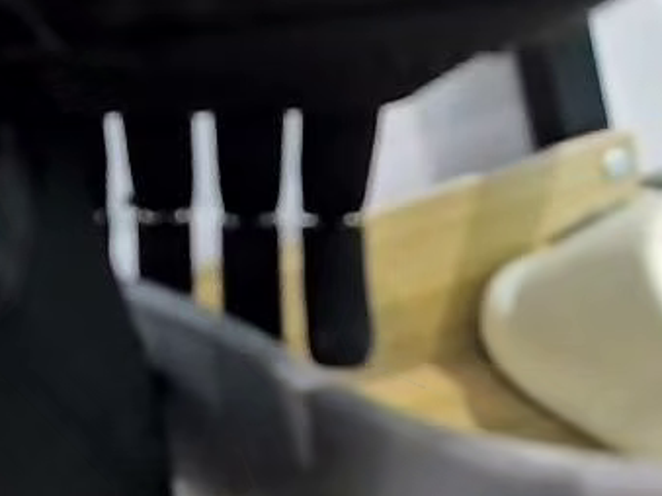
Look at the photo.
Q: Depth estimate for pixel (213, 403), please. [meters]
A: roughly 0.118 meters
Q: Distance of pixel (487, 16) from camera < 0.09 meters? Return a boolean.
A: true
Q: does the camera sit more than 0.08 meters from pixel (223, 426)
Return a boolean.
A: true
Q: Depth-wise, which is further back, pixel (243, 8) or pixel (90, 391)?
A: pixel (90, 391)
